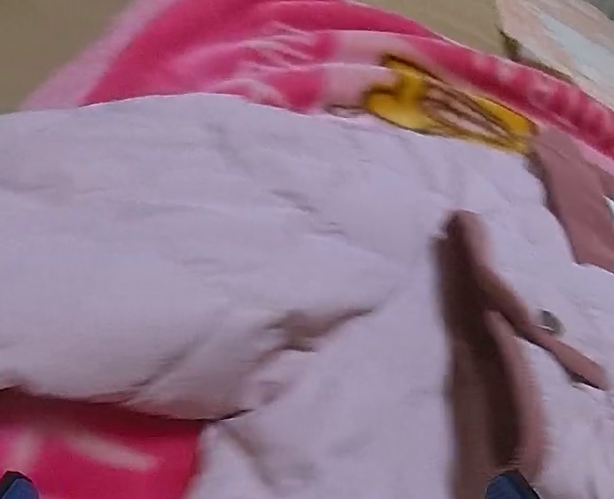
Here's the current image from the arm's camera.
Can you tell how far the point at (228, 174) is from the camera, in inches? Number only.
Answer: 10.1
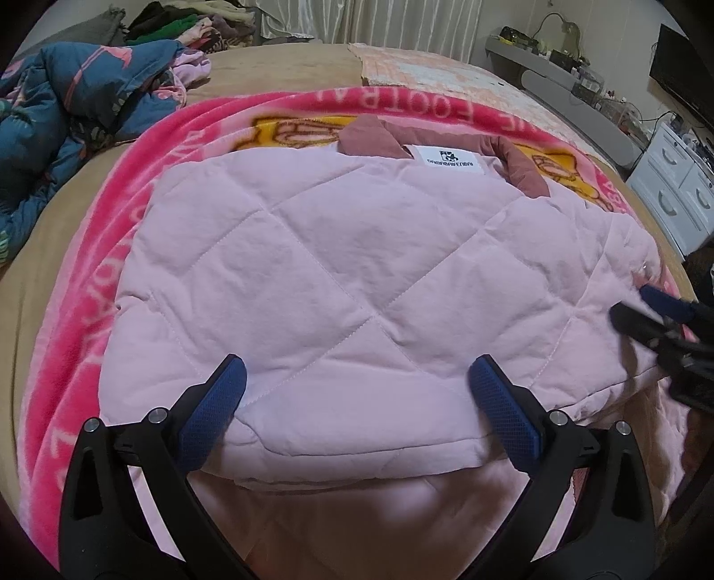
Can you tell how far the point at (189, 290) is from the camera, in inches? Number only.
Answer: 4.1
